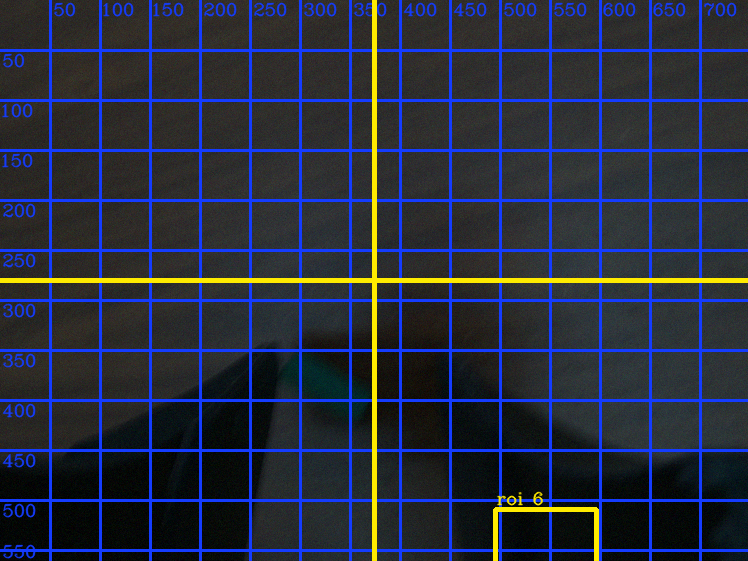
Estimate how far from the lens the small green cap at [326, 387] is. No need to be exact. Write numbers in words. Fifteen centimetres
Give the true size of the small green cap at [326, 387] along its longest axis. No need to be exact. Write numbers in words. Three centimetres
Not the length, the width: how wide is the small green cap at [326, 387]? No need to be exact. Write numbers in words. One centimetre
